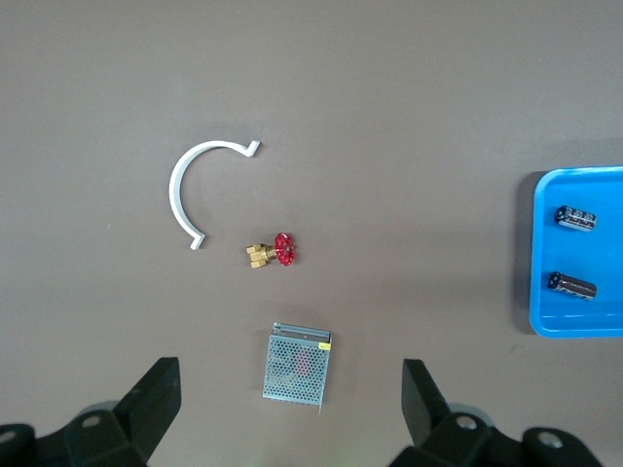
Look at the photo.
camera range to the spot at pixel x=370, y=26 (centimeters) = 56.4
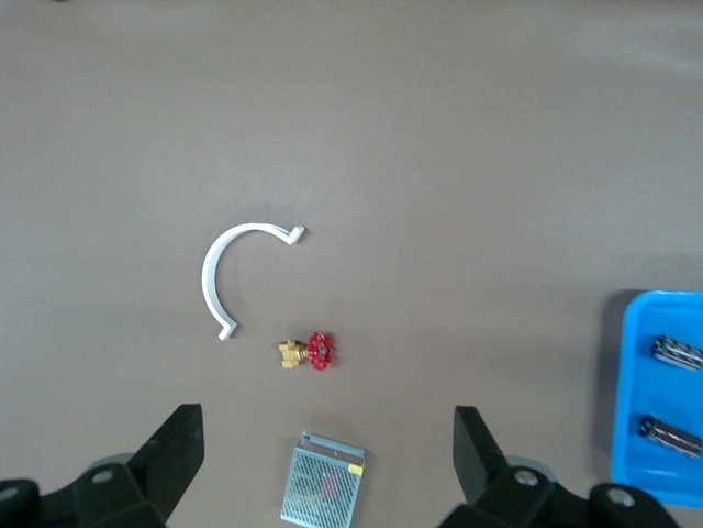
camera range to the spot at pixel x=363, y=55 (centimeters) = 57.4
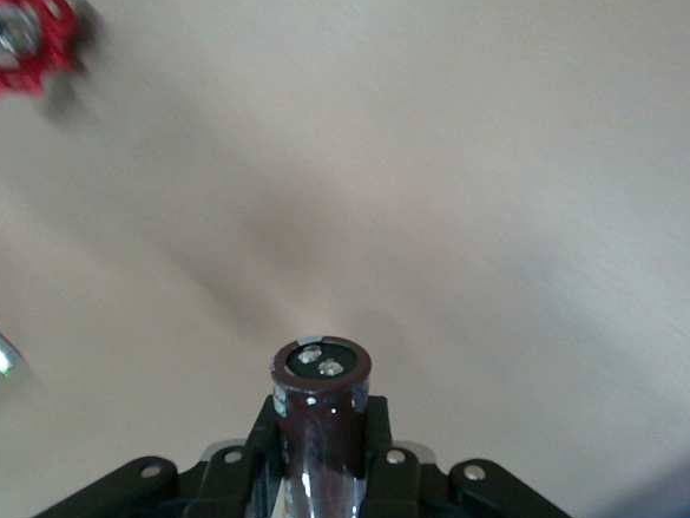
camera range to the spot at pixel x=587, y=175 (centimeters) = 19.6
